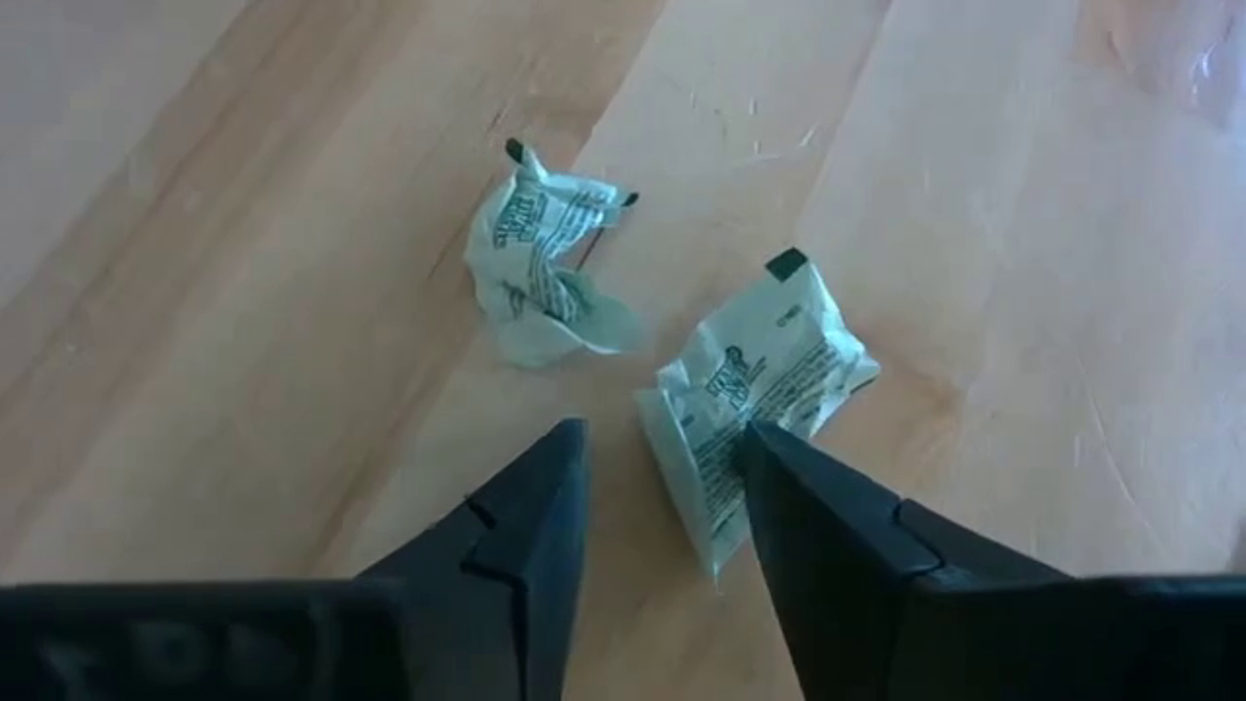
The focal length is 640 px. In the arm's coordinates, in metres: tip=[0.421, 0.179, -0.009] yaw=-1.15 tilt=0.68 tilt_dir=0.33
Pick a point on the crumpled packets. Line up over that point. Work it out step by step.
Crumpled packets: at (750, 398)
Spot straight below the gripper: (681, 454)
Error right in the picture ≈ 0.012 m
Error up in the picture ≈ 0.010 m
Picture right, in the arm's axes = (cos(yaw), sin(yaw)) = (cos(-1.15), sin(-1.15)) = (0.408, -0.913)
Picture up, in the arm's axes = (-sin(yaw), cos(yaw)) = (0.913, 0.408)
Move = error right × picture right + error up × picture up = 0.012 × (0.408, -0.913) + 0.010 × (0.913, 0.408) = (0.014, -0.007) m
Goal = tip + move = (0.421, 0.179) + (0.014, -0.007) = (0.435, 0.172) m
Distance to move = √(0.014² + (-0.007)²) = 0.016 m
Lined up to begin with (within 0.02 m)? 0.016 < 0.02, so yes
